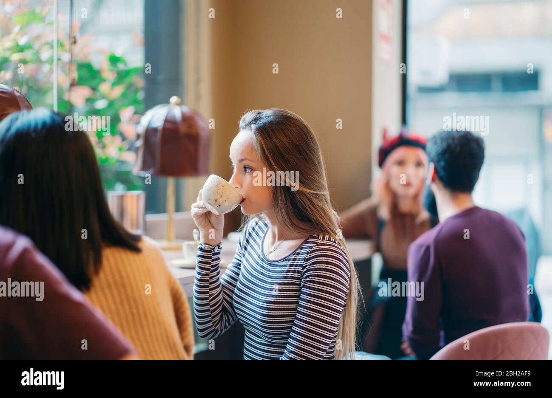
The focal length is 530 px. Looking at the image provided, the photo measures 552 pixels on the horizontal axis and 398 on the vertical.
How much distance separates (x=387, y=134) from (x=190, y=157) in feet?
3.49

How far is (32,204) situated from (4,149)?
0.09 m

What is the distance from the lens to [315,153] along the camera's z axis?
3.65 feet

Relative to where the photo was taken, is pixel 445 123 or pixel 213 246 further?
pixel 445 123

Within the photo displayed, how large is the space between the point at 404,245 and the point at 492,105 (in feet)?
13.4

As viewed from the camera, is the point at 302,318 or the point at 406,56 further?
the point at 406,56

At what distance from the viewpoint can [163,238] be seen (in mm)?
2195

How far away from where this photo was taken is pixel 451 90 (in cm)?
602

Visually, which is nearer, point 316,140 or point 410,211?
point 316,140

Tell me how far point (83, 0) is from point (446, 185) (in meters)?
1.50

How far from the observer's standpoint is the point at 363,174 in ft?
8.14

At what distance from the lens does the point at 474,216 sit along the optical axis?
4.81 feet

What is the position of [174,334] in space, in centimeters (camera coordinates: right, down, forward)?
(-16, 22, 85)

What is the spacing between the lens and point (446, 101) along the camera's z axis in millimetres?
5586

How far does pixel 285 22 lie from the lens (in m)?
1.93

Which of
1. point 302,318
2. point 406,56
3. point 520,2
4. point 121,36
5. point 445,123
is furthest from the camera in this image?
point 520,2

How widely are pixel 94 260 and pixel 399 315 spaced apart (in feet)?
5.42

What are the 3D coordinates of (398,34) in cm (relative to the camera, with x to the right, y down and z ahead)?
(64, -86, 276)

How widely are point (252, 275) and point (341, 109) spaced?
1.30m

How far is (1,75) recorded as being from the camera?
65.0 inches

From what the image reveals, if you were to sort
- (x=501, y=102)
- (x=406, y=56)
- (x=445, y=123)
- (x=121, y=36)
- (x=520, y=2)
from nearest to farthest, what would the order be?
(x=445, y=123)
(x=121, y=36)
(x=406, y=56)
(x=520, y=2)
(x=501, y=102)

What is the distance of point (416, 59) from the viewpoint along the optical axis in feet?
9.21

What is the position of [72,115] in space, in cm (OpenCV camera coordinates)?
(-74, -30, 192)
